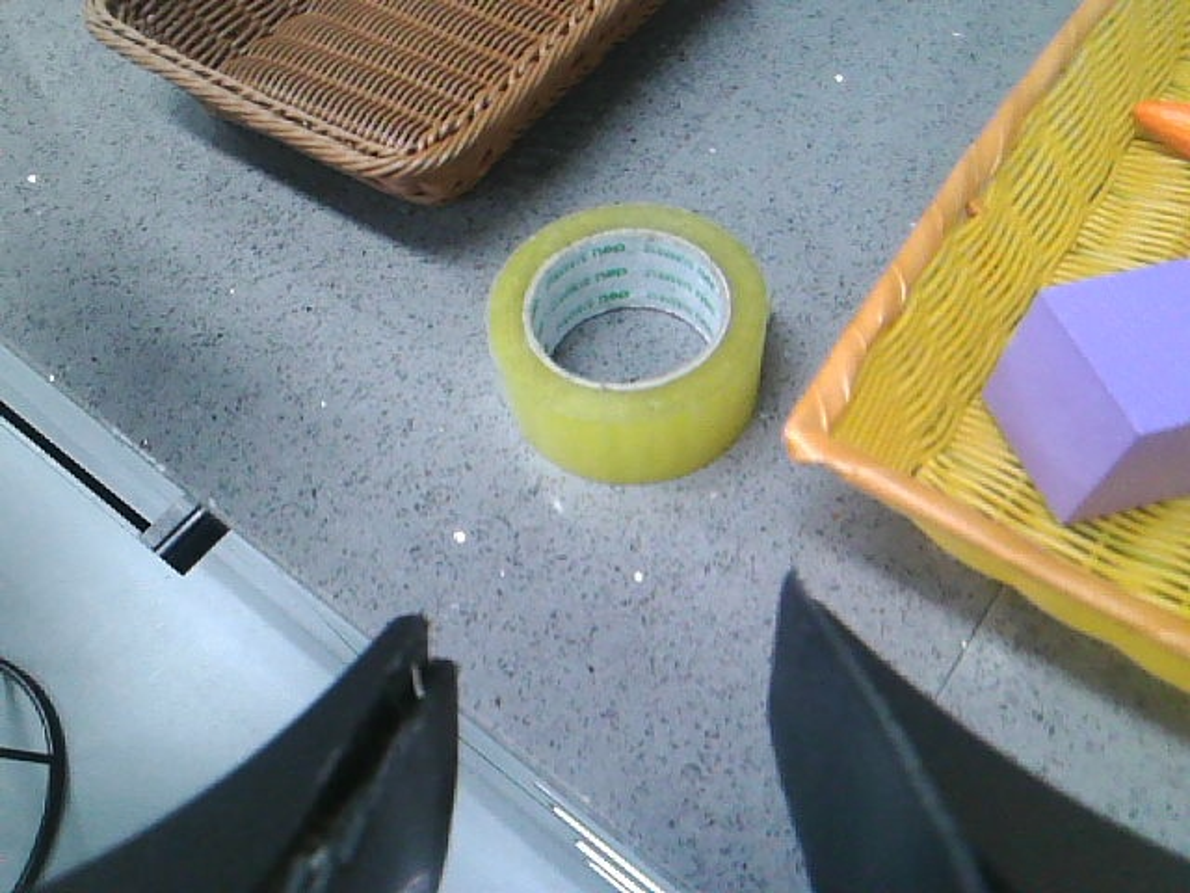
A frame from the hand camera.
Q1. If the photo were cut vertically halfway between the purple block seen at (1088, 386) and the tape seen at (608, 259), would the tape seen at (608, 259) be on the right or left piece?
A1. left

Q2. Numbering them 1 and 2 from the right in this photo, which gets number 1, the purple block seen at (1088, 386) or the tape seen at (608, 259)?
A2. the purple block

